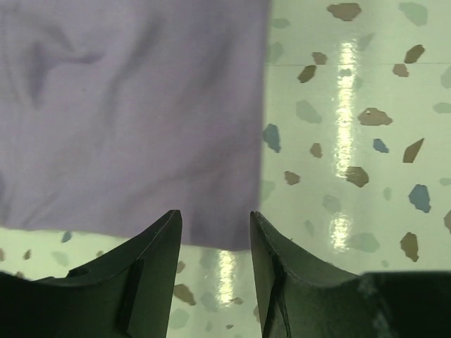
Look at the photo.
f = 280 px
Question: How far must the arm move sideways so the gripper is aligned with the purple cloth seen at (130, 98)? Report lengths in inches. Reply in plain English.
Answer: For the purple cloth: 2.5 in left.

Question: Would the gripper still be short of the purple cloth after advancing 7 in in the direction it points? Return a boolean.
Answer: False

